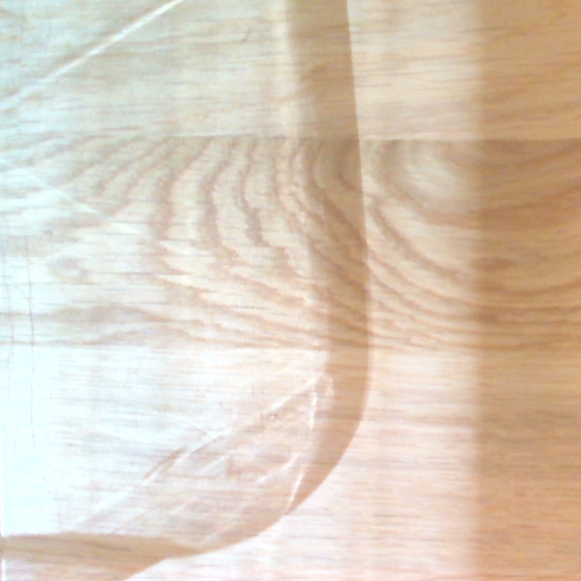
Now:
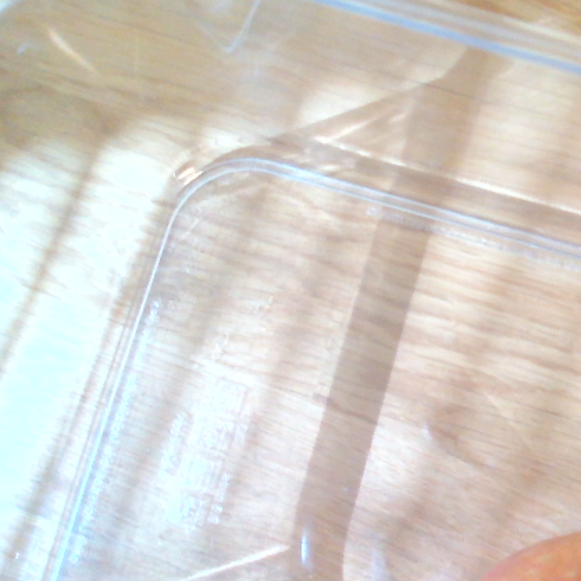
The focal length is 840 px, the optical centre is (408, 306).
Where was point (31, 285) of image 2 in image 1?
out of view
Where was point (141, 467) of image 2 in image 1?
out of view
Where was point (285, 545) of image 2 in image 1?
out of view
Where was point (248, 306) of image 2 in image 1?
out of view
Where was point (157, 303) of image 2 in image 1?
out of view
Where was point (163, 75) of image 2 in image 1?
out of view
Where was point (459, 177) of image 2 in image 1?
out of view
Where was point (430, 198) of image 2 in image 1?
out of view
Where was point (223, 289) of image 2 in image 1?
out of view
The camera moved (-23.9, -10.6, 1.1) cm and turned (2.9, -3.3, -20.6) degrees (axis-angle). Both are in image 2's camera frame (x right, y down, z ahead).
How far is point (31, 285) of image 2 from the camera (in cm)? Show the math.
In image 1: out of view, so can't triangulate
Estimated depth ≈ 21.3 cm
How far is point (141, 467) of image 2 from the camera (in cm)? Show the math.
In image 1: out of view, so can't triangulate
Estimated depth ≈ 20.8 cm
